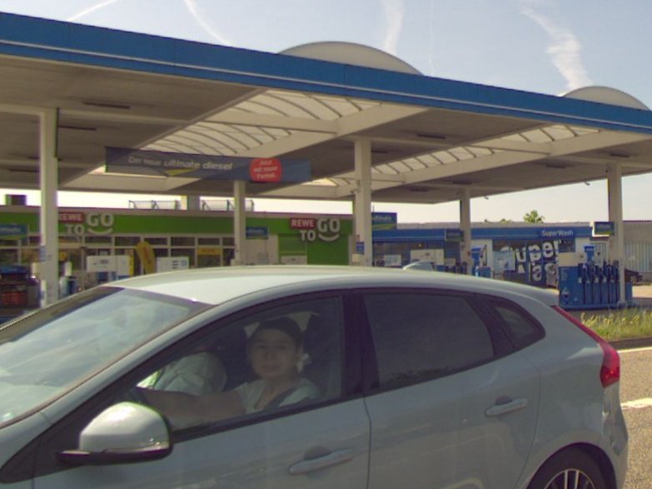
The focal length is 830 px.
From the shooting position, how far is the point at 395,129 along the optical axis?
22328mm

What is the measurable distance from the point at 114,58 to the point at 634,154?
1846 centimetres

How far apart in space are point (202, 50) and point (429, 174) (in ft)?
58.9

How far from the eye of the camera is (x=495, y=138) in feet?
83.7

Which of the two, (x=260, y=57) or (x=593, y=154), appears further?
(x=593, y=154)

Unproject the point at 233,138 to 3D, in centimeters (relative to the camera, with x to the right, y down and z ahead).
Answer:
(-294, -337, 2820)

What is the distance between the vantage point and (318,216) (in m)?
40.1

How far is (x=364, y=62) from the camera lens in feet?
59.6

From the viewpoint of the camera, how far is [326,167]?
29.6m

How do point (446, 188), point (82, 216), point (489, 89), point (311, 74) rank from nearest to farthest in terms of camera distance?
point (311, 74)
point (489, 89)
point (82, 216)
point (446, 188)

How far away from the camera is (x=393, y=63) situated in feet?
60.8

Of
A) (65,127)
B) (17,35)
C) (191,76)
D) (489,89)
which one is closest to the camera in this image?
(17,35)

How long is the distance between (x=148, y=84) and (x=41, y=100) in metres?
2.86

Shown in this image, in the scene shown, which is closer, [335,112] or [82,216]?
[335,112]

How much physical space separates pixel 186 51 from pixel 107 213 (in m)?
20.5

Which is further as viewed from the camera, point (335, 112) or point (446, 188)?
point (446, 188)

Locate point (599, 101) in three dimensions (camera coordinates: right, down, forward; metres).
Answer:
(7.35, -3.71, 21.32)

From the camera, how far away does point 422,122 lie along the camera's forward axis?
21.2 meters

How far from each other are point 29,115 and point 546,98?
12.2m

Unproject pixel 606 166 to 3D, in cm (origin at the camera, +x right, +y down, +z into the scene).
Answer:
(1065, -288, 3018)

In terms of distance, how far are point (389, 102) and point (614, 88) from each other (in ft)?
25.1

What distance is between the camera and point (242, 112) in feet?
70.7

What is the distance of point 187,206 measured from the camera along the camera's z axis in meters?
45.9
